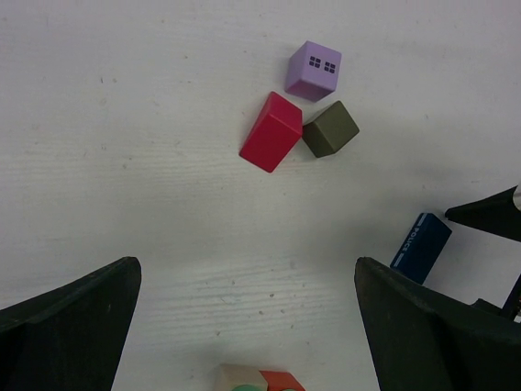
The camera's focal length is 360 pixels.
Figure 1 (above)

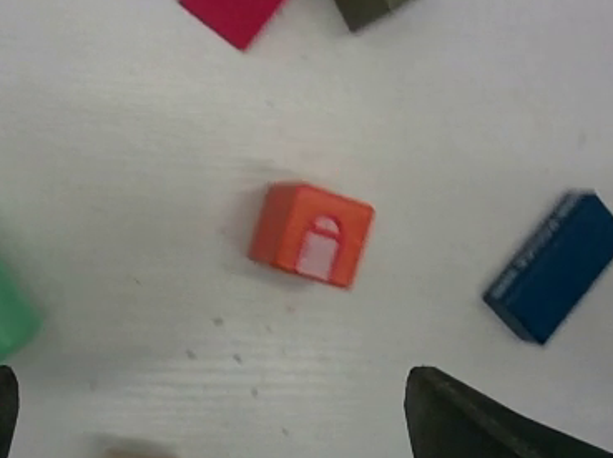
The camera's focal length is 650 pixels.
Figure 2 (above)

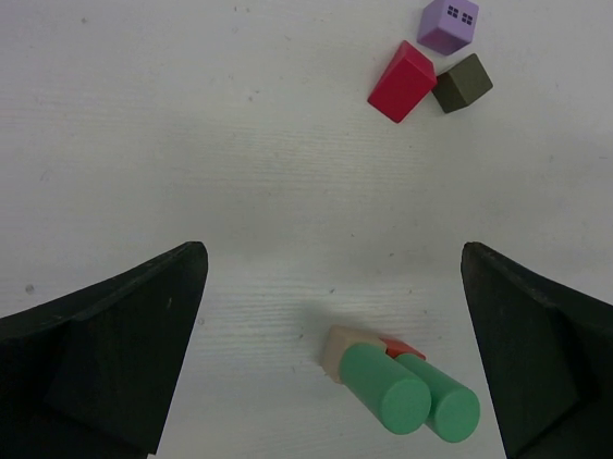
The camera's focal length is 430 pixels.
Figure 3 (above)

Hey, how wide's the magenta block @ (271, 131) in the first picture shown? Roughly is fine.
3 centimeters.

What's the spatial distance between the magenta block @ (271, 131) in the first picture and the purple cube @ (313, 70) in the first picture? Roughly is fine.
5 centimeters.

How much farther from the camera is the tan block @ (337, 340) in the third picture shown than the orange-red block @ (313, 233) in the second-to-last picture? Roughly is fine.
6 centimeters.

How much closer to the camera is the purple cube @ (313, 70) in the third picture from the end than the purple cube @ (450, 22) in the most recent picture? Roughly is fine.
4 centimeters.

